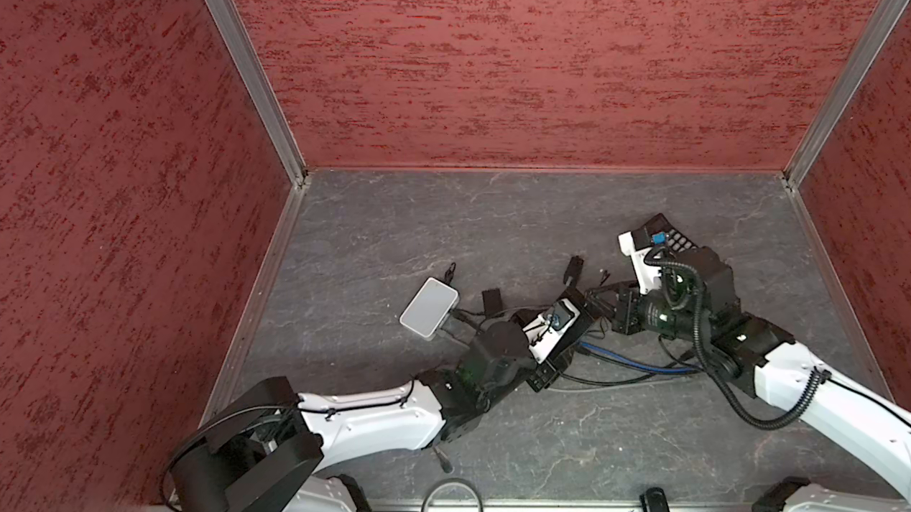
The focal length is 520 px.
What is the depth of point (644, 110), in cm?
113.4
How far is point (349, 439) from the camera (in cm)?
49.7
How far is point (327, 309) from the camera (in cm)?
100.0
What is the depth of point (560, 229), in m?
1.139
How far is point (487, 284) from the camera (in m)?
1.044
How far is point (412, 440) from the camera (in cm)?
58.8
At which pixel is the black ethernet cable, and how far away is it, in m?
(459, 312), 0.980 m
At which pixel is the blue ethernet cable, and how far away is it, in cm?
(601, 351), 94.7 cm
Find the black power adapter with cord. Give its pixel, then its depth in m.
(491, 299), 1.007 m
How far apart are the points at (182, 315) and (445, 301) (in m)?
0.436
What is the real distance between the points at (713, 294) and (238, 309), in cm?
90.4
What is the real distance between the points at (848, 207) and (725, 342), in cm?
68.0
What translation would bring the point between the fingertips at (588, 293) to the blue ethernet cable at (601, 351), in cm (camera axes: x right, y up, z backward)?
4.3, -12.7, -14.9
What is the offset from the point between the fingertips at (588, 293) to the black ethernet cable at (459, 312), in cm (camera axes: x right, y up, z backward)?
-22.0, -6.2, -18.2
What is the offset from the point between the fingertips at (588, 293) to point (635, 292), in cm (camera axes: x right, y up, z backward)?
5.3, 1.4, 9.2
